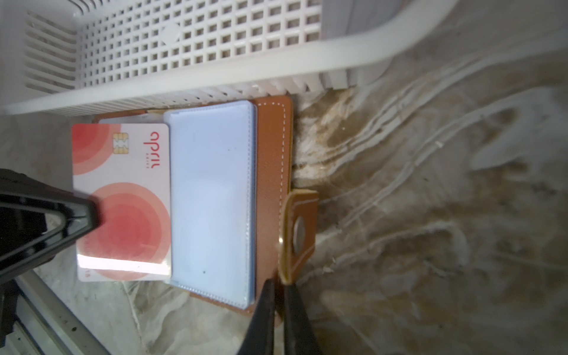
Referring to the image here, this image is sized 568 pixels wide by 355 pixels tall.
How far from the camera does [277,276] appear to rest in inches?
3.66

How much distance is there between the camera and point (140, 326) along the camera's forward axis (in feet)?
0.46

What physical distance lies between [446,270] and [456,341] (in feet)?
0.08

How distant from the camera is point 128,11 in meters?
0.14

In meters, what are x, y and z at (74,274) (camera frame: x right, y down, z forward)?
(-0.179, 0.080, 0.174)

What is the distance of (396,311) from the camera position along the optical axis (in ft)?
0.26

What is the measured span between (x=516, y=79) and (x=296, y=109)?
0.08m

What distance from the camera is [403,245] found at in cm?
7.9

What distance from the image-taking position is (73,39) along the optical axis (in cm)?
16.8

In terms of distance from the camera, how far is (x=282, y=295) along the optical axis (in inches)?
3.62

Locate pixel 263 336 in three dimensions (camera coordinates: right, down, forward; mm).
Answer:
(-5, 47, 62)

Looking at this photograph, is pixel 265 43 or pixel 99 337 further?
pixel 99 337

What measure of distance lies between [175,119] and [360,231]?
0.360 ft

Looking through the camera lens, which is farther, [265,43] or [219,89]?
[265,43]

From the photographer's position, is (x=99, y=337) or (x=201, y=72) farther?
(x=99, y=337)

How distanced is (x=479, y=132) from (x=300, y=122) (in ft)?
0.22

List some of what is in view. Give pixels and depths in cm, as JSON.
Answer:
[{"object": "tan card holder", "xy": [271, 153], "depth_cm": 9.5}, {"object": "white slotted basket", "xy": [200, 46], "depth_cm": 12.0}]

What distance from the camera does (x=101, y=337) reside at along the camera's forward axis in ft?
0.52
